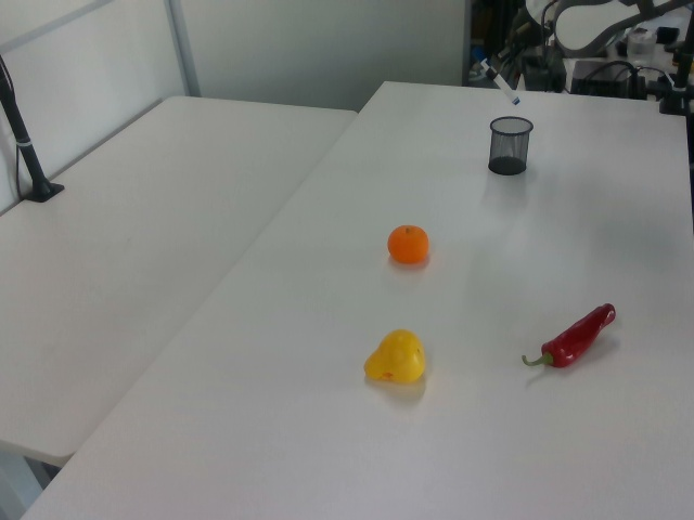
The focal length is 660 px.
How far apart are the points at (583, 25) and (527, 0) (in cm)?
19.4
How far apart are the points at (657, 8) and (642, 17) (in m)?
0.024
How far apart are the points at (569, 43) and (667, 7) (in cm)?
15.0
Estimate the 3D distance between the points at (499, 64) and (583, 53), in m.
0.230
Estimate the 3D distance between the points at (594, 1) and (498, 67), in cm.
28.8
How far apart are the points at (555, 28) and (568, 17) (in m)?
0.031
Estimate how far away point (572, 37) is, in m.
1.044
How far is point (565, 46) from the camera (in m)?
1.062
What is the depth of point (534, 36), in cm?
120.9
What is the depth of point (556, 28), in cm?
106.0
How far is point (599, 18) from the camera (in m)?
1.009
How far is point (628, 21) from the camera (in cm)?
98.7
